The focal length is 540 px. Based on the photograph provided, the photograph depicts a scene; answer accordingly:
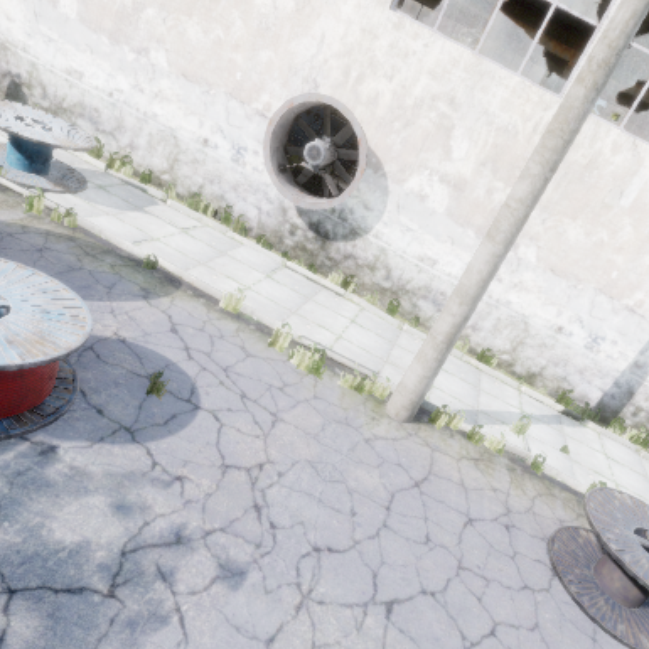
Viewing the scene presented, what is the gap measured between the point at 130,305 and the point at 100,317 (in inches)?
25.8

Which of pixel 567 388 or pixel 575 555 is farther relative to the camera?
pixel 567 388

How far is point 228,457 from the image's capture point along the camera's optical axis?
20.5 feet

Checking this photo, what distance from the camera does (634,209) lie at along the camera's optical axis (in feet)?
35.1

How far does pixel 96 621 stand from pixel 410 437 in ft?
17.0

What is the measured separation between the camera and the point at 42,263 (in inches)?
334

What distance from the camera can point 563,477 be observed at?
8.82 m

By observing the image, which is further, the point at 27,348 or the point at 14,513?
the point at 27,348

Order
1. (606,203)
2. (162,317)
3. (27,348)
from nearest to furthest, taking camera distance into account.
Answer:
1. (27,348)
2. (162,317)
3. (606,203)

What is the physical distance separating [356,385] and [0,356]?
16.6 feet

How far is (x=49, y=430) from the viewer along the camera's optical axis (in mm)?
5630

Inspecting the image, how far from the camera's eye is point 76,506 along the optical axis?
194 inches

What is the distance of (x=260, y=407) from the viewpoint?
24.2ft

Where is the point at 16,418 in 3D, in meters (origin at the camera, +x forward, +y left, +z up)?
(5.55, 3.04, -0.98)

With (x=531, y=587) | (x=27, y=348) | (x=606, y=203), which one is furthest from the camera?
(x=606, y=203)

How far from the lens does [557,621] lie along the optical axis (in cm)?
586

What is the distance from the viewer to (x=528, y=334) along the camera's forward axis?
12.0 m

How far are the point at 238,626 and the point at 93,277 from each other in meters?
6.04

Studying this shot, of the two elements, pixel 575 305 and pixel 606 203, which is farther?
pixel 575 305

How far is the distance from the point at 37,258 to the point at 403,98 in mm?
7474

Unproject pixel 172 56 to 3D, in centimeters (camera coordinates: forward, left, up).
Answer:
(1261, 318, 564)

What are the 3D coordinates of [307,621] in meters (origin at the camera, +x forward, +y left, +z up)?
(4.71, 0.15, -2.74)

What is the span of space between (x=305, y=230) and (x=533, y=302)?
5428 millimetres
